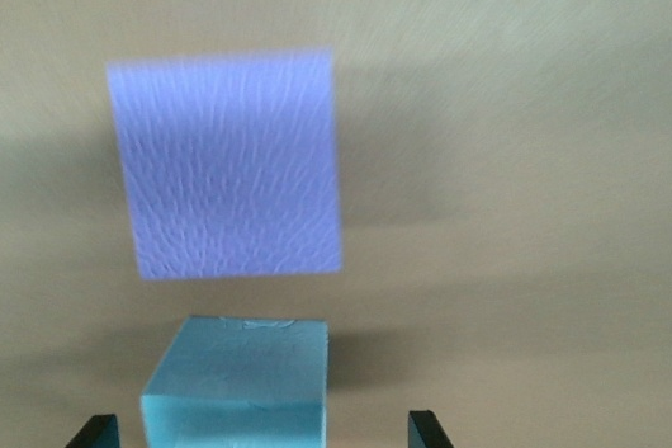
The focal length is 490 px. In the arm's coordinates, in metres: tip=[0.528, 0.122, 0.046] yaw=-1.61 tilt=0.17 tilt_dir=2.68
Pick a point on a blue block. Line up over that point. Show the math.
Blue block: pixel (233, 399)
Going straight down, the gripper lands at: (265, 424)
Gap right in the image: about -0.008 m
Gap up in the image: about 0.016 m
Image right, in the arm's axes = (cos(yaw), sin(yaw)) = (cos(-1.61), sin(-1.61)) = (-0.039, -0.999)
Image up, in the arm's axes = (-sin(yaw), cos(yaw)) = (0.999, -0.039)
Move = gap right * image right + gap up * image up = -0.008 * (-0.039, -0.999) + 0.016 * (0.999, -0.039) = (0.016, 0.007) m
Goal = tip + move = (0.528, 0.122) + (0.016, 0.007) = (0.544, 0.129) m
Length of the move = sqrt(0.016^2 + 0.007^2) = 0.017 m
Already lined up (within 0.02 m)? 0.017 < 0.02, so yes
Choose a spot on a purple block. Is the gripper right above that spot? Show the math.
Purple block: pixel (227, 151)
Going straight down, the gripper lands at: (265, 424)
Gap right in the image: about -0.019 m
Gap up in the image: about 0.085 m
Image right, in the arm's axes = (cos(yaw), sin(yaw)) = (cos(-1.61), sin(-1.61)) = (-0.039, -0.999)
Image up, in the arm's axes = (-sin(yaw), cos(yaw)) = (0.999, -0.039)
Move = gap right * image right + gap up * image up = -0.019 * (-0.039, -0.999) + 0.085 * (0.999, -0.039) = (0.086, 0.016) m
Goal = tip + move = (0.528, 0.122) + (0.086, 0.016) = (0.614, 0.138) m
Length of the move = sqrt(0.086^2 + 0.016^2) = 0.087 m
Lined up (within 0.02 m)? 0.087 >= 0.02, so no
